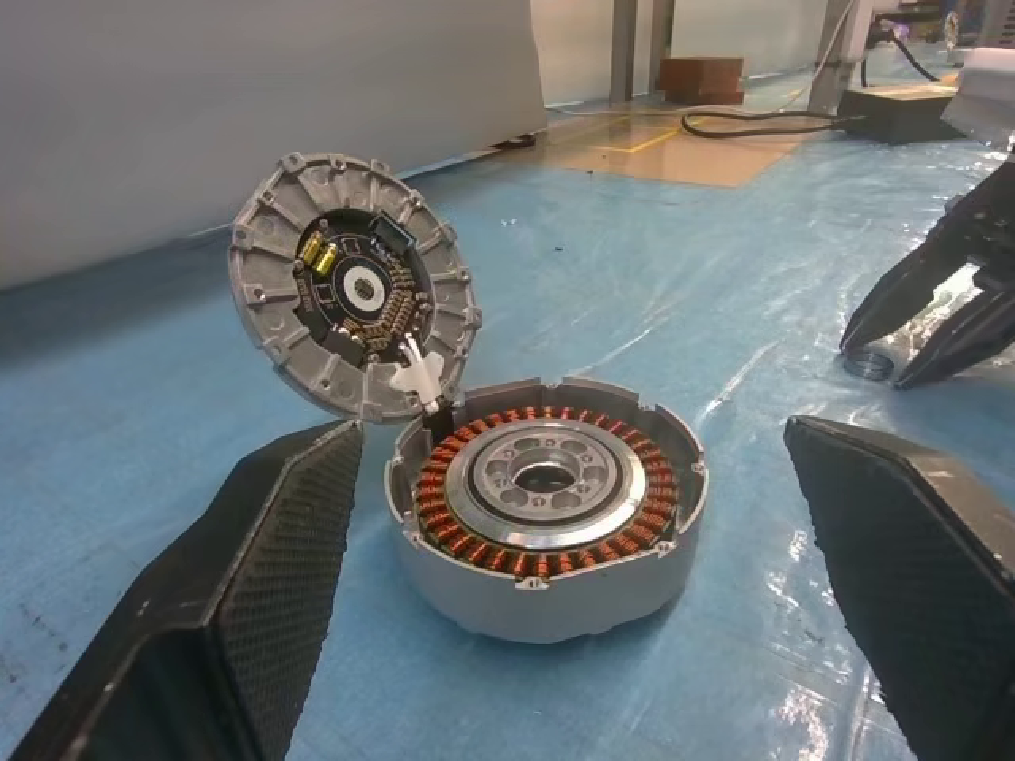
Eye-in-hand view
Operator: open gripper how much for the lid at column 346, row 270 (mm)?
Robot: 90 mm
